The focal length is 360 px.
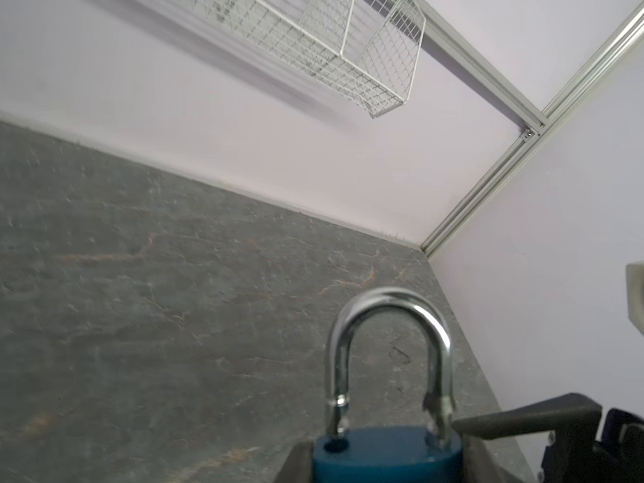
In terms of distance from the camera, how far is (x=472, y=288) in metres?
0.820

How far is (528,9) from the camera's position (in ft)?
1.895

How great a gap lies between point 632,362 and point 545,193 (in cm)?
35.3

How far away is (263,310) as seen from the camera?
52.3 centimetres

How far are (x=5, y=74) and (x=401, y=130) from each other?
0.571m

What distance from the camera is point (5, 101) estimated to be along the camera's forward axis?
53.7 centimetres

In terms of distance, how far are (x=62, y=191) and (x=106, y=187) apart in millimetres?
48

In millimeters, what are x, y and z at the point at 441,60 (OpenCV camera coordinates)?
(214, -295, 619)

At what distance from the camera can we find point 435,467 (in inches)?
3.11

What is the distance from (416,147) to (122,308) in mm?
574

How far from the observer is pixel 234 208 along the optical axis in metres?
0.639

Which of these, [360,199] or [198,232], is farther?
[360,199]

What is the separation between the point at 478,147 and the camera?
773mm

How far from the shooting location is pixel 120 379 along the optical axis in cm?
38.2

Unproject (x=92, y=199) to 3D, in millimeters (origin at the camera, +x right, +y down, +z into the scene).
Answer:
(-281, -47, 509)

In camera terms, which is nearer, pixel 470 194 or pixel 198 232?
pixel 198 232

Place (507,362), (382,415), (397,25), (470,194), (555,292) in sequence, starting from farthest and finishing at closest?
(470,194)
(507,362)
(555,292)
(397,25)
(382,415)

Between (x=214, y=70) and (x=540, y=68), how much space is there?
592 mm

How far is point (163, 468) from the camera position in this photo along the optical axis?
1.134ft

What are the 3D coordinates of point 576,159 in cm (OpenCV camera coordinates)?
(53.0, -16.1, 67.9)

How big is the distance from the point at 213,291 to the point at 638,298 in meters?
0.462

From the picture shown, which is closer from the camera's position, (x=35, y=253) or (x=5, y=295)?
(x=5, y=295)

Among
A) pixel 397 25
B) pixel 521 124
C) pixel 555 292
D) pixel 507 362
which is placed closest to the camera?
pixel 397 25
